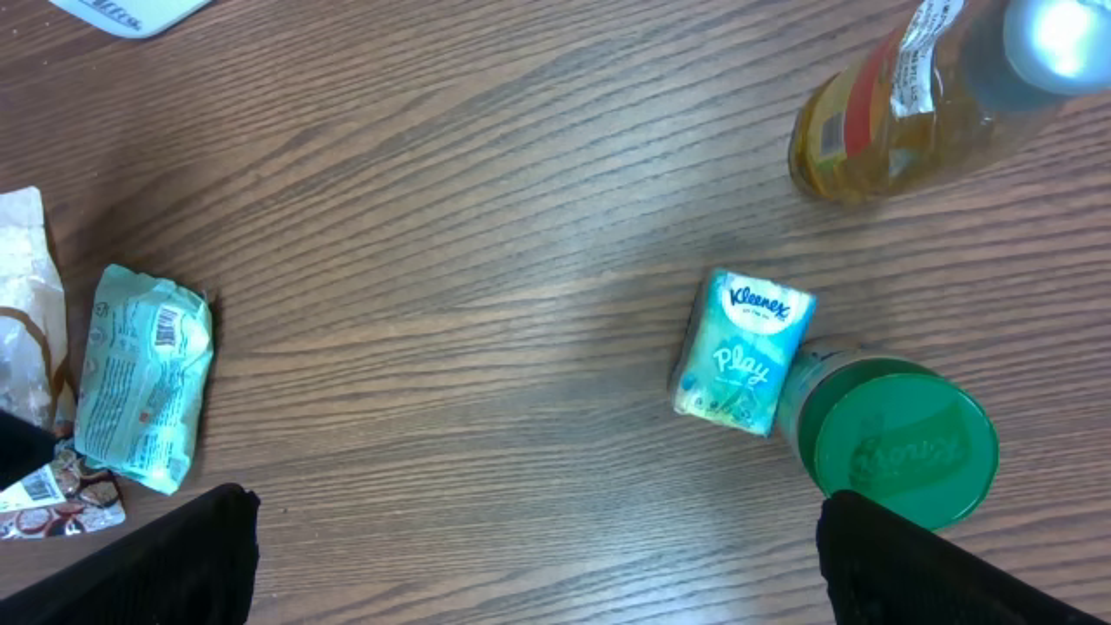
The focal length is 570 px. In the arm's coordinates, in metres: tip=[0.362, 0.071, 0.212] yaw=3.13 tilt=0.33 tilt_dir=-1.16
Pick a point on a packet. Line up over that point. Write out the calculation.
Packet: pixel (148, 353)
Going straight down, the gripper lands at: (608, 324)
Gap right in the image ≈ -0.277 m
Gap up in the image ≈ -0.023 m
Image right, in the arm's axes = (cos(yaw), sin(yaw)) = (cos(3.13), sin(3.13)) = (-1.000, 0.012)
Image up, in the arm's axes = (-sin(yaw), cos(yaw)) = (-0.012, -1.000)
Move = gap right × image right + gap up × image up = -0.277 × (-1.000, 0.012) + (-0.023) × (-0.012, -1.000) = (0.277, 0.020) m
Target = tip + move = (0.362, 0.071) + (0.277, 0.020) = (0.639, 0.091) m
Length of the move = √(0.277² + 0.020²) = 0.278 m
Lined up already (within 0.02 m)? 0.278 ≥ 0.02, so no
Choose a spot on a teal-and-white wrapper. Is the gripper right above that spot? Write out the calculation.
Teal-and-white wrapper: pixel (750, 318)
Going straight down, the gripper lands at: (608, 324)
Gap right in the image ≈ 0.069 m
Gap up in the image ≈ 0.010 m
Image right, in the arm's axes = (cos(yaw), sin(yaw)) = (cos(3.13), sin(3.13)) = (-1.000, 0.012)
Image up, in the arm's axes = (-sin(yaw), cos(yaw)) = (-0.012, -1.000)
Move = gap right × image right + gap up × image up = 0.069 × (-1.000, 0.012) + 0.010 × (-0.012, -1.000) = (-0.069, -0.009) m
Target = tip + move = (0.362, 0.071) + (-0.069, -0.009) = (0.293, 0.062) m
Length of the move = √((-0.069)² + (-0.009)²) = 0.070 m
Lined up (within 0.02 m)? 0.070 ≥ 0.02, so no
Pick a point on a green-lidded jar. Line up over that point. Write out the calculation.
Green-lidded jar: pixel (889, 433)
Going straight down, the gripper lands at: (608, 324)
Gap right in the image ≈ 0.112 m
Gap up in the image ≈ -0.027 m
Image right, in the arm's axes = (cos(yaw), sin(yaw)) = (cos(3.13), sin(3.13)) = (-1.000, 0.012)
Image up, in the arm's axes = (-sin(yaw), cos(yaw)) = (-0.012, -1.000)
Move = gap right × image right + gap up × image up = 0.112 × (-1.000, 0.012) + (-0.027) × (-0.012, -1.000) = (-0.112, 0.028) m
Target = tip + move = (0.362, 0.071) + (-0.112, 0.028) = (0.250, 0.099) m
Length of the move = √((-0.112)² + 0.028²) = 0.115 m
Lined up already (within 0.02 m)? 0.115 ≥ 0.02, so no
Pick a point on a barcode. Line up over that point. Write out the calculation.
Barcode: pixel (835, 124)
Going straight down, the gripper lands at: (608, 324)
Gap right in the image ≈ 0.091 m
Gap up in the image ≈ 0.092 m
Image right, in the arm's axes = (cos(yaw), sin(yaw)) = (cos(3.13), sin(3.13)) = (-1.000, 0.012)
Image up, in the arm's axes = (-sin(yaw), cos(yaw)) = (-0.012, -1.000)
Move = gap right × image right + gap up × image up = 0.091 × (-1.000, 0.012) + 0.092 × (-0.012, -1.000) = (-0.092, -0.091) m
Target = tip + move = (0.362, 0.071) + (-0.092, -0.091) = (0.270, -0.020) m
Length of the move = √((-0.092)² + (-0.091)²) = 0.129 m
Lined up already (within 0.02 m)? 0.129 ≥ 0.02, so no
